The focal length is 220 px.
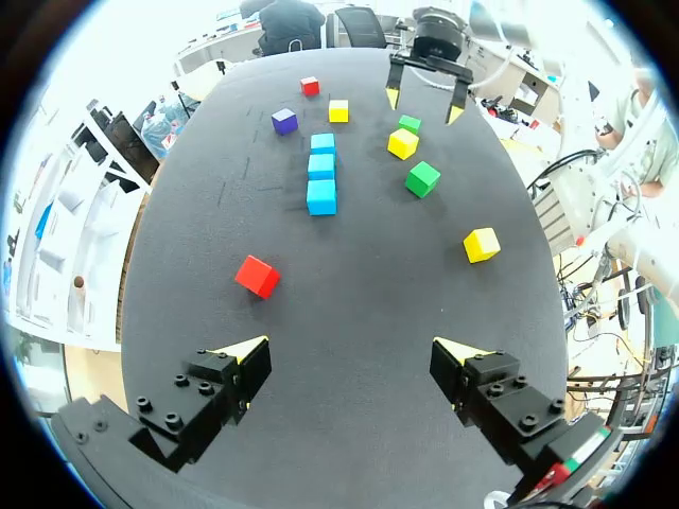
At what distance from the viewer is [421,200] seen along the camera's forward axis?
26.9cm

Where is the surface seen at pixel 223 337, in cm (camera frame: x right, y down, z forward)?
(-13.9, 8.6, 20.6)

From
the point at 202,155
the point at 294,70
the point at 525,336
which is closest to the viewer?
the point at 525,336

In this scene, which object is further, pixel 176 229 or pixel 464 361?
pixel 176 229

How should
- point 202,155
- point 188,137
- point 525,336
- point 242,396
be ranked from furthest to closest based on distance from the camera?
point 188,137
point 202,155
point 525,336
point 242,396

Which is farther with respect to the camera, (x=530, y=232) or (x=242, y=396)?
(x=530, y=232)

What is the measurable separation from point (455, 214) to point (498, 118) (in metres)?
1.854

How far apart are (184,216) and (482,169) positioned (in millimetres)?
468

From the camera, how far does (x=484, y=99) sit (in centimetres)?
129.7

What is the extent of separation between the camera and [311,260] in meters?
0.239

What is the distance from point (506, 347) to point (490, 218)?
0.566 feet

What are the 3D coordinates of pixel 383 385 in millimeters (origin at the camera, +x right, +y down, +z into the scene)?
(33, 125, 195)

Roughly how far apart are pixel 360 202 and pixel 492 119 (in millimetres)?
1858

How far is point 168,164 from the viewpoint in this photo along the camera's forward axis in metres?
0.300

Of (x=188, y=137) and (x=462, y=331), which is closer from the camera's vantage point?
(x=462, y=331)

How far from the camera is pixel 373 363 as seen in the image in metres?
0.203

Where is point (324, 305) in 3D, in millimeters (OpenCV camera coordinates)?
(-26, 47, 223)

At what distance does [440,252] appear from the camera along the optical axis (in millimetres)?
245

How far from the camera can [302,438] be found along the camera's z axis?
0.563ft

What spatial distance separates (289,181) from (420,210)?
6.84 inches

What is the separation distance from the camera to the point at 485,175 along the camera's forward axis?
292 mm

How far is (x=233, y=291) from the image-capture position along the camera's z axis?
22.5 centimetres

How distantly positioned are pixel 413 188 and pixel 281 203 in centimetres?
16.7
